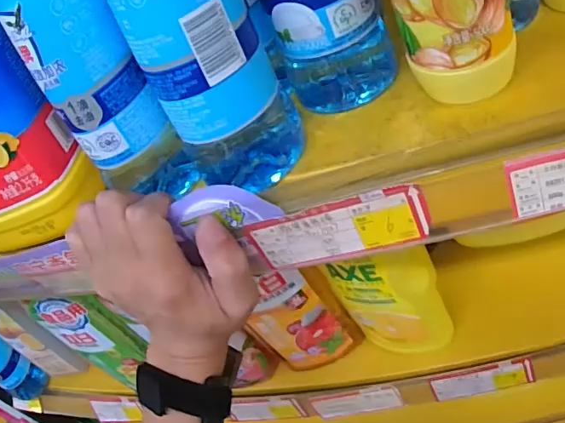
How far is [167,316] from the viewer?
0.287 m

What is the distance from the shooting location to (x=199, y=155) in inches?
11.71

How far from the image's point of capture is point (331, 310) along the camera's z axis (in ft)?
1.492

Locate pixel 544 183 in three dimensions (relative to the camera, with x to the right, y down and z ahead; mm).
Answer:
(125, -11, 229)

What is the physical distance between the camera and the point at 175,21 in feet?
0.685

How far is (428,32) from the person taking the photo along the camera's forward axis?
0.223 m

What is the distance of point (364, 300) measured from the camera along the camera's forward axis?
0.409m

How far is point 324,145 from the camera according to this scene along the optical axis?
0.278m

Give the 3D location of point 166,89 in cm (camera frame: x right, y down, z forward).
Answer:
(-5.6, -5.2, 23.5)

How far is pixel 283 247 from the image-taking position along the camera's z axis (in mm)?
281

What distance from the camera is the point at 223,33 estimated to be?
223 millimetres
